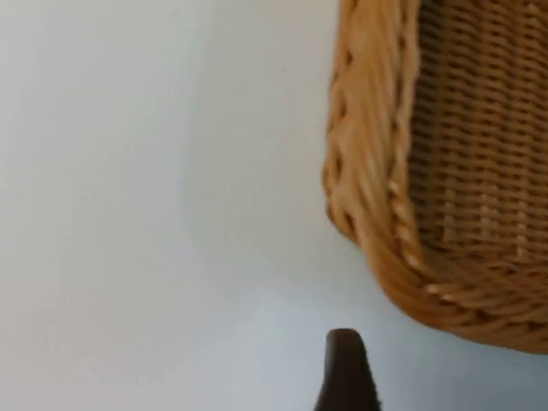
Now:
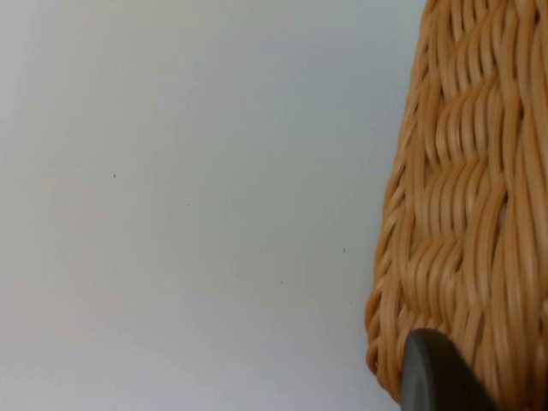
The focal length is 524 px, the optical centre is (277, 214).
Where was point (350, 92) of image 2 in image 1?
out of view
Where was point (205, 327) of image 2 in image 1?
[242, 163]
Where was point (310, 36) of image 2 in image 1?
out of view
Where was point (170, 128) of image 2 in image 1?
out of view
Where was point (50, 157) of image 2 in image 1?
out of view
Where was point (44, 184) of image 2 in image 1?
out of view
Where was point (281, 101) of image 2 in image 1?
out of view
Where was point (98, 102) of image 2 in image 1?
out of view
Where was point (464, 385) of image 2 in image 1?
on the gripper
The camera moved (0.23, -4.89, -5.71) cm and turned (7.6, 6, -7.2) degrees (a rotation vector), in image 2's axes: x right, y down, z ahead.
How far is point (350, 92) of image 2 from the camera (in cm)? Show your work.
Same point in image 1: out of view, so can't triangulate
Estimated depth ≈ 30.5 cm
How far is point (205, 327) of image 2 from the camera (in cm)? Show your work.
Same point in image 1: (242, 163)
Lens distortion: small
Corrected for the turn = (242, 163) rotated by (-7.6, -6, 7.2) degrees = (189, 225)
Parallax in y = 225 − 327 = -102 px
Pixels from centre = 225 − 214 = 11 px
Depth = (focal length × move down − pixels from centre × move ahead) ÷ parallax = (524 × (-4.89) − 11 × (-5.71)) ÷ (-102) = (-2562.36 − (-62.81)) ÷ (-102) = -2499.55 ÷ (-102) = 24.5 cm
